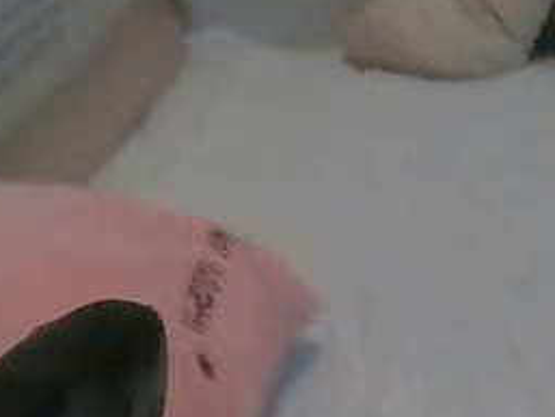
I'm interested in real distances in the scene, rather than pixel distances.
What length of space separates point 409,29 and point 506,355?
0.649m

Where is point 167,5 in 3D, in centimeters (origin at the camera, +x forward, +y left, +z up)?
(122.4, 14.2, 26.5)

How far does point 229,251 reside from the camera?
43.1 cm

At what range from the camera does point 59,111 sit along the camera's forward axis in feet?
2.692

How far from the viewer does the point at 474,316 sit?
1.834ft

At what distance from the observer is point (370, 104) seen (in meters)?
0.967

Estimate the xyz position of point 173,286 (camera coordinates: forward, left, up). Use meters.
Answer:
(0.384, 0.043, -0.034)

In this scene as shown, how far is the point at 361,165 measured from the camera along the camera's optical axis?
2.663 feet

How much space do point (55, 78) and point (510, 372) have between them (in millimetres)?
520

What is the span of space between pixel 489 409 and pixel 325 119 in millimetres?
505

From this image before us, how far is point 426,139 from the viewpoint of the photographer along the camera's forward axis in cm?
86.7

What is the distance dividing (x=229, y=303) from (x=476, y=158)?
18.88 inches

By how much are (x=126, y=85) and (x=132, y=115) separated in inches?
2.06

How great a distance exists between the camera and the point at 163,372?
10.8cm

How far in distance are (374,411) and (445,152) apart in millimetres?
421

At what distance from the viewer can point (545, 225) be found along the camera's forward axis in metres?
0.686

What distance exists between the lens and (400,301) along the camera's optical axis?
0.579m

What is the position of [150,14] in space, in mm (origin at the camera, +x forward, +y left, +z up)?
(1147, 154, 238)
